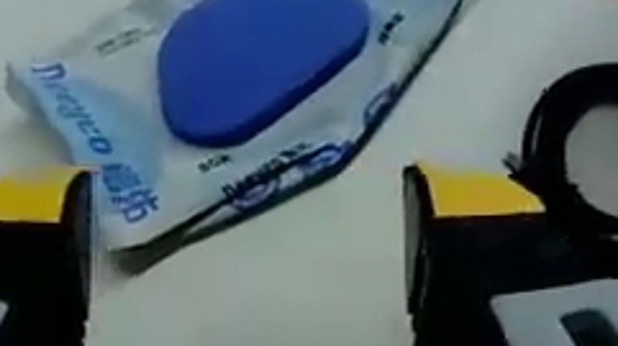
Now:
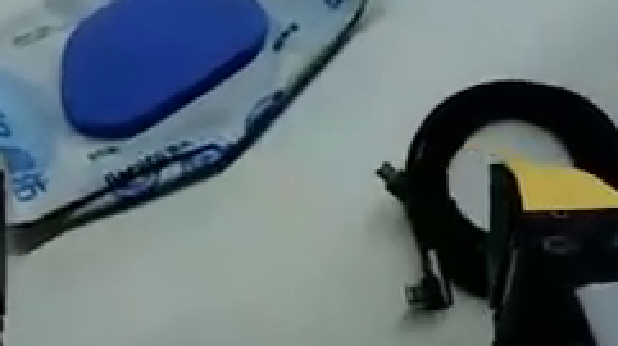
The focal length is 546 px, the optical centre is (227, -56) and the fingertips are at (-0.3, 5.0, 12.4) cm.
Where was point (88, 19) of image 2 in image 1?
[179, 20]
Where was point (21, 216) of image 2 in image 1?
[132, 237]
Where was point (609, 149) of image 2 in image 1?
out of view
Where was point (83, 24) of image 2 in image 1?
[175, 26]
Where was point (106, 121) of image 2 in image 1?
[213, 128]
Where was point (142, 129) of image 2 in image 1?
[253, 134]
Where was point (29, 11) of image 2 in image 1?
[110, 15]
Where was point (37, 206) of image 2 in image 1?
[149, 225]
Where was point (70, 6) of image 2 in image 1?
[157, 8]
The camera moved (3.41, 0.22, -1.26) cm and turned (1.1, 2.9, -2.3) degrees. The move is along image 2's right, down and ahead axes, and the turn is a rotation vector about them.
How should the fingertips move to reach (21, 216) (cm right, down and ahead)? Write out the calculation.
Same point in image 1: (132, 237)
Lens distortion: too large to triangulate
Estimated depth ≈ 18.7 cm
Right of the camera ≈ -8.2 cm
Down from the camera ≈ 10.9 cm
Offset = (right, down, depth) - fingertips = (-8.2, 10.9, 18.7) - (-0.3, 5.0, 12.4) = (-7.9, 5.9, 6.3) cm
If I closed now, would that point be between the fingertips? no
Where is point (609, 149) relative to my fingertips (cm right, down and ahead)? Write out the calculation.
Same point in image 1: out of view, so can't triangulate
Estimated depth ≈ 18.9 cm
Right of the camera ≈ 17.3 cm
Down from the camera ≈ 9.3 cm
Offset = (right, down, depth) - fingertips = (17.3, 9.3, 18.9) - (-0.3, 5.0, 12.4) = (17.6, 4.3, 6.5) cm
If I closed now, would that point be between the fingertips? no
